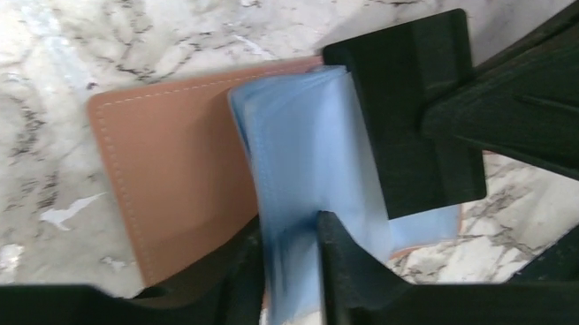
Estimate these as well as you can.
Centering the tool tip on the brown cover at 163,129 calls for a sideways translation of 4.5 centimetres to the left.
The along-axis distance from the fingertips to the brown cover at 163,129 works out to 1.7 centimetres.
